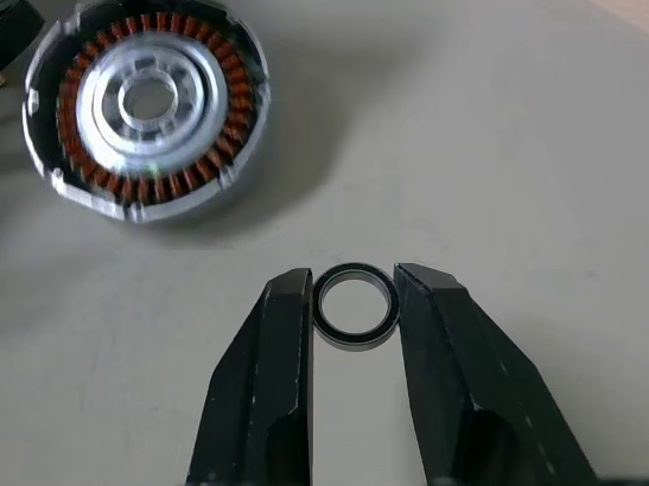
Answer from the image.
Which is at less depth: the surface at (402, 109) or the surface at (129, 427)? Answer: the surface at (129, 427)
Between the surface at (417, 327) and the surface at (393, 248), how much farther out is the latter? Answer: 84 mm
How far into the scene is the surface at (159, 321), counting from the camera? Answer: 164 mm
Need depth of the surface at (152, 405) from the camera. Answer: 150 mm
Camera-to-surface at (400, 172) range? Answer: 188 mm
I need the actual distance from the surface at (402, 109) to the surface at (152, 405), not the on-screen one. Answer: 152 mm
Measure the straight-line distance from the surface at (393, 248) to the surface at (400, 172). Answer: 35 mm
